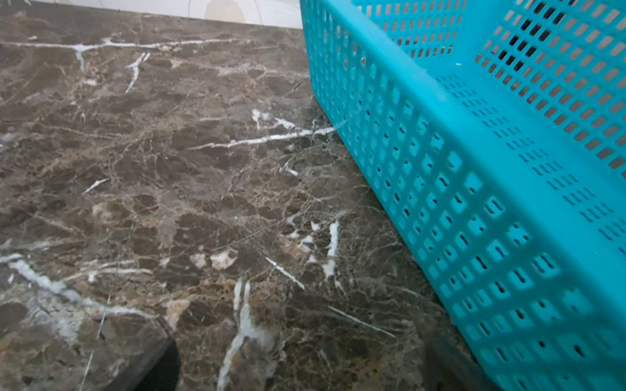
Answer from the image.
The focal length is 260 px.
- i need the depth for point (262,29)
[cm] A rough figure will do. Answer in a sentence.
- The range from the camera to point (262,29) is 34 cm.
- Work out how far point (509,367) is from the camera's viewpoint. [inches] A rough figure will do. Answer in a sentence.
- The depth of point (509,367) is 5 in.
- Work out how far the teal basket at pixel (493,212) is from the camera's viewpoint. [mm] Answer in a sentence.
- In camera coordinates, the teal basket at pixel (493,212) has a depth of 97 mm.
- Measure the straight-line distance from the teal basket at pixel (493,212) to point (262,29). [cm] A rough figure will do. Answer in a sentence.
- distance from the teal basket at pixel (493,212) to point (262,29) is roughly 34 cm
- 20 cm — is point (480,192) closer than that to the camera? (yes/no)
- yes
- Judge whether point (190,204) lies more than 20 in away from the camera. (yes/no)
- no
